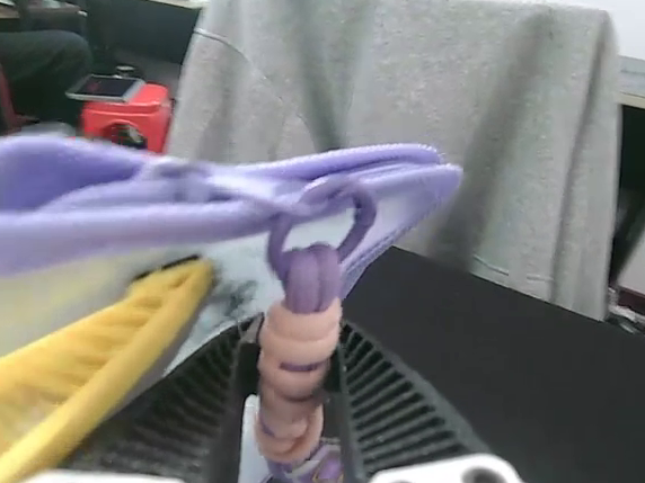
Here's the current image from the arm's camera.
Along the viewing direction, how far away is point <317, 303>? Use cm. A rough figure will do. It's about 11 centimeters away.
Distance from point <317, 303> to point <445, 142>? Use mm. They're about 528 millimeters apart.
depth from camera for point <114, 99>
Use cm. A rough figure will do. The depth is 176 centimeters.
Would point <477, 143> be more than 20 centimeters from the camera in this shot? Yes
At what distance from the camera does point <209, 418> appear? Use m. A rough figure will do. Point <209, 418> sits about 0.09 meters away.
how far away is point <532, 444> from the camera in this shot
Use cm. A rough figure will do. 33 centimeters, roughly.
